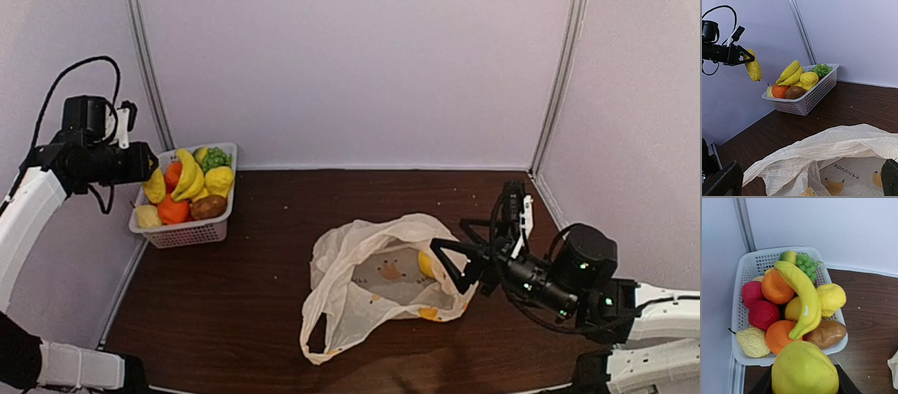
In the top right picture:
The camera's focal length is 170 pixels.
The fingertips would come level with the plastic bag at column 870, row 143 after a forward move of 135 millimeters.
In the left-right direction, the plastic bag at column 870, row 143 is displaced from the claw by 103 millimeters right.
